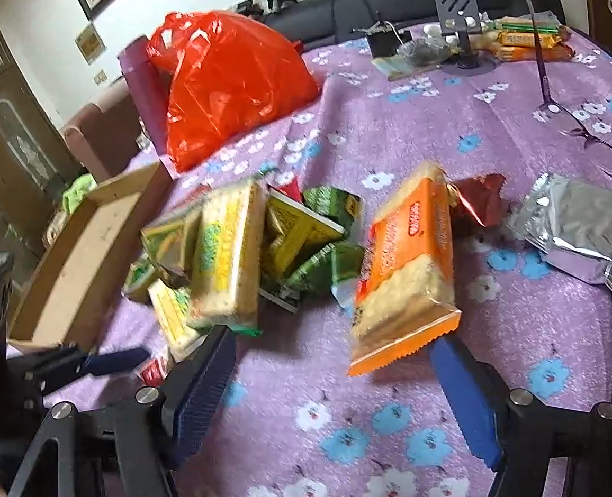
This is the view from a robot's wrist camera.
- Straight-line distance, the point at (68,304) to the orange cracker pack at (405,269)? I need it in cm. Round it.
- 42 cm
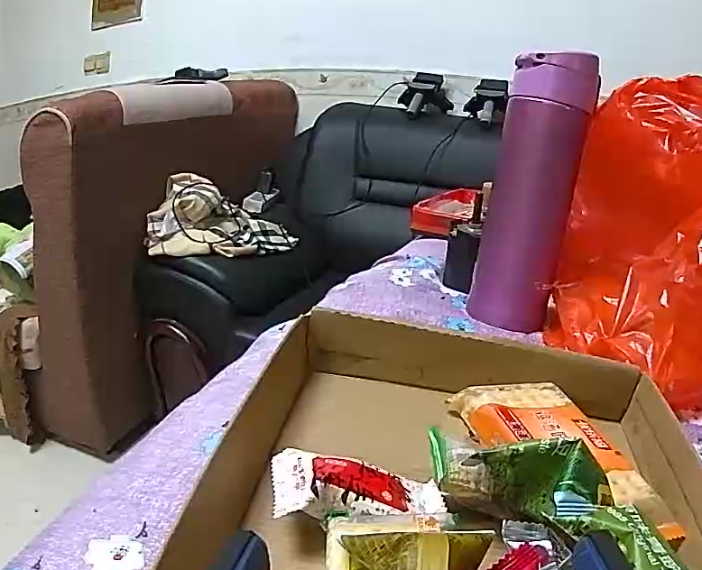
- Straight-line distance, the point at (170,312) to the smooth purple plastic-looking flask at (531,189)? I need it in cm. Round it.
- 108 cm
